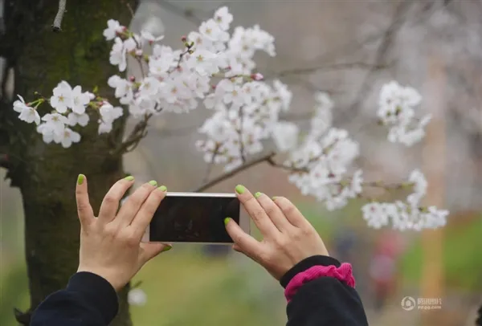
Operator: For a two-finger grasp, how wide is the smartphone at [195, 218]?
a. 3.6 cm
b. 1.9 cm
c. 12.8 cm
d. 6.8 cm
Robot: d.
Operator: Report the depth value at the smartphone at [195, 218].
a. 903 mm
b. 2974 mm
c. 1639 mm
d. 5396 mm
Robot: a.
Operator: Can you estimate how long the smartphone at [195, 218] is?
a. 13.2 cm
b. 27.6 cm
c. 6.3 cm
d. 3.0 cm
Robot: a.
